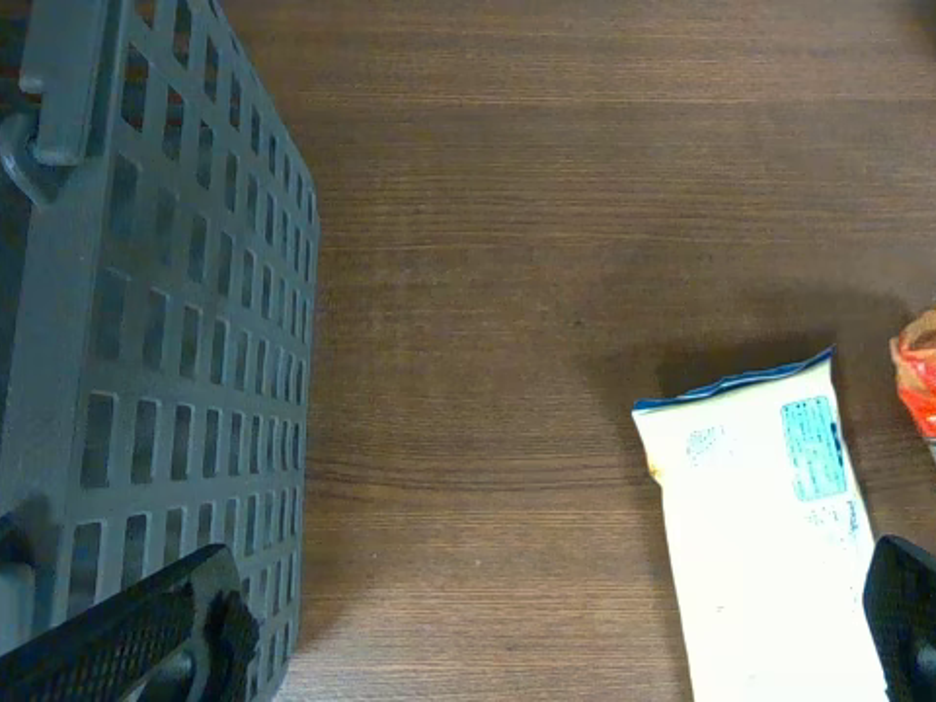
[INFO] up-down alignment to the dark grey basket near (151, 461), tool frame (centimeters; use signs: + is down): 5.6
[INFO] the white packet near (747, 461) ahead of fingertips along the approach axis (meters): 0.243
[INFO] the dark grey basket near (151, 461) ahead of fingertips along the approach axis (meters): 0.106
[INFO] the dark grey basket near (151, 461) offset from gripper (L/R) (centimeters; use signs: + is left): 14.0
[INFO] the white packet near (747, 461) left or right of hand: right
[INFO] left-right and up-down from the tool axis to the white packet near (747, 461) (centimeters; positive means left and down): (-11.3, 15.4)
